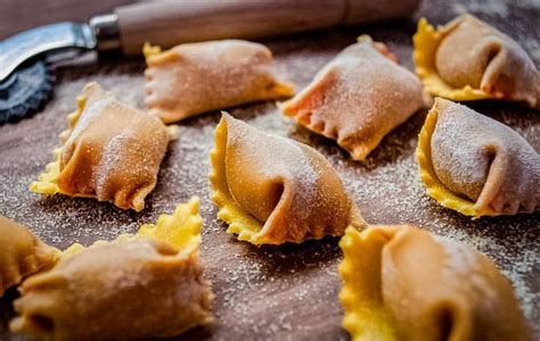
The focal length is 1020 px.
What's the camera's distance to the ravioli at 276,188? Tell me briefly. Approximately 0.25 m.
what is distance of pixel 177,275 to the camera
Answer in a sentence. The depth is 0.23 m.
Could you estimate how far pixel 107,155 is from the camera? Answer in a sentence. That's 0.27 m.
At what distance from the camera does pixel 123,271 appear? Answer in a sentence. That's 0.23 m.
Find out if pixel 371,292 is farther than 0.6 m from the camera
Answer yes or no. No
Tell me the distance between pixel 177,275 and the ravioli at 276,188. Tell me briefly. Best guess: 0.04 m.
